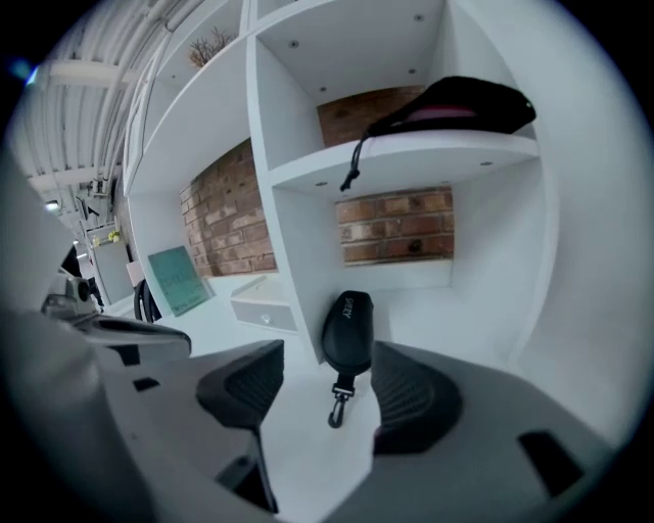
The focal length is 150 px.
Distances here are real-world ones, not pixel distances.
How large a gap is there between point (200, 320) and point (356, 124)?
0.746m

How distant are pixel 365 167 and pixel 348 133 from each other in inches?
13.82

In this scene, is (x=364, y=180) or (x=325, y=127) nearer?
(x=364, y=180)

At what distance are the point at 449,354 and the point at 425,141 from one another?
0.810 feet

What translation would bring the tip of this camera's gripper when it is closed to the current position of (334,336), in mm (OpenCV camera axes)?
(14, 35, 65)

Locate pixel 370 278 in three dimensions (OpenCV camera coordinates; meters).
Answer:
(0.102, 0.039, 0.370)

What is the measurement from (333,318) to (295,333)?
122 mm

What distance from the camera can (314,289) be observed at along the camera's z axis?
203 millimetres

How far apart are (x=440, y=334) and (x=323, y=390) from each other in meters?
0.193

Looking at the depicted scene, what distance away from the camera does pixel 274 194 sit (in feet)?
0.449

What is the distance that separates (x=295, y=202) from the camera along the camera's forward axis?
175mm

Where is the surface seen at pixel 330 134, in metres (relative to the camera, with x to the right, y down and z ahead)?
(0.005, -0.362, 0.362)

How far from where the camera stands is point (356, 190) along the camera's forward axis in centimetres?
24.3

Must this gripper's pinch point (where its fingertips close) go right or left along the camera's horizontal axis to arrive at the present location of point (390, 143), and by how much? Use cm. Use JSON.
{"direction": "right", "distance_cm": 5.2}

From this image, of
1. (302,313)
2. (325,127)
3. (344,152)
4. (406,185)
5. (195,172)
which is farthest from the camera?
(195,172)

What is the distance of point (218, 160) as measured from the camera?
0.478 m

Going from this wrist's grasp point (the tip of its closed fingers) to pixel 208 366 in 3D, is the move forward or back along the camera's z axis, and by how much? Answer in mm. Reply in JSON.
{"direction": "back", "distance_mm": 60}

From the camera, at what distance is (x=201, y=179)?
52.6 centimetres

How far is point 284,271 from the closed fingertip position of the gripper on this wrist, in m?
0.078

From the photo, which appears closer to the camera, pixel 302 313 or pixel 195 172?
pixel 302 313

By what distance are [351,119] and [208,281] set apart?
2.636ft

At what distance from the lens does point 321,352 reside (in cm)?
20.0

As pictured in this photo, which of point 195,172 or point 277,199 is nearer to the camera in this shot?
point 277,199

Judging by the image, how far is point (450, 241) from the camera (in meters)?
0.362

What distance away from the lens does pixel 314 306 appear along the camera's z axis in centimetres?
19.8

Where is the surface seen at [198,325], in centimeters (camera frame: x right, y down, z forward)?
(-39.5, 19.1, 36.8)

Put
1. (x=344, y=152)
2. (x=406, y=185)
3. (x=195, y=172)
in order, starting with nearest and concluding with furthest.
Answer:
(x=344, y=152) → (x=406, y=185) → (x=195, y=172)
